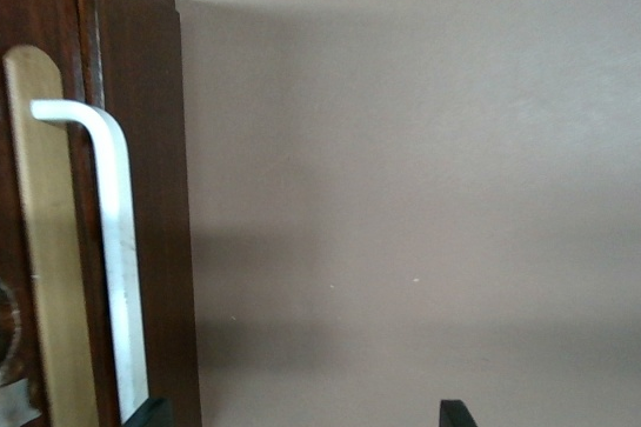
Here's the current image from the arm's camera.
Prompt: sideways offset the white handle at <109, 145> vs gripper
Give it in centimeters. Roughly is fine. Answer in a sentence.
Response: The off-center distance of the white handle at <109, 145> from the gripper centerline is 8 cm to the left.

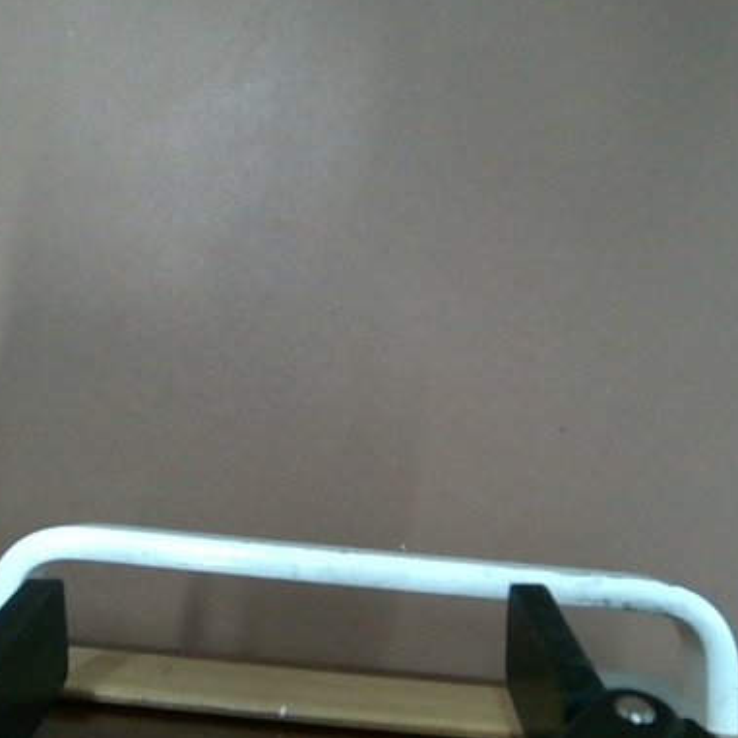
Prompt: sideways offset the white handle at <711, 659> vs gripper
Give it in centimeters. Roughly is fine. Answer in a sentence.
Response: The off-center distance of the white handle at <711, 659> from the gripper centerline is 10 cm to the right.

